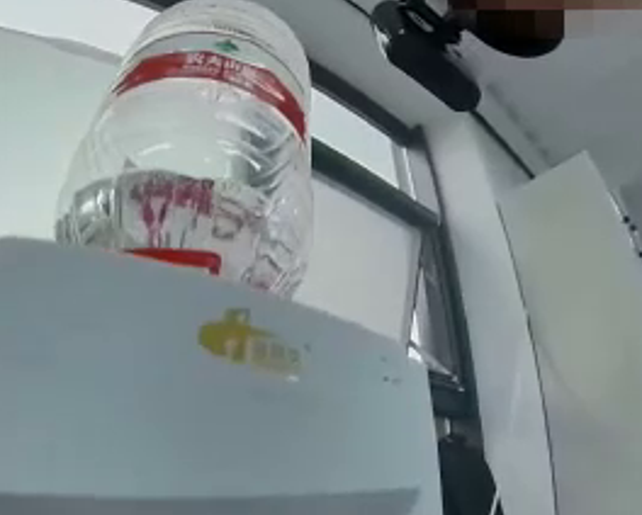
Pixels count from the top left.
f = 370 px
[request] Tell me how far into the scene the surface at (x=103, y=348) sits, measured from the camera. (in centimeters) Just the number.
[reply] 13.9
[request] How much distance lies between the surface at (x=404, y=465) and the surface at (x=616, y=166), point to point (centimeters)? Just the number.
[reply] 314.8
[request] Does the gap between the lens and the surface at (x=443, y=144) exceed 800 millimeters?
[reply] Yes
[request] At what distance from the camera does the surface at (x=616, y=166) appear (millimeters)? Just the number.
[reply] 2395
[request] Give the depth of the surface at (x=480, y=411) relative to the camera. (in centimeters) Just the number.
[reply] 123.2
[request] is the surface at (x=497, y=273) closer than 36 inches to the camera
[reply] No
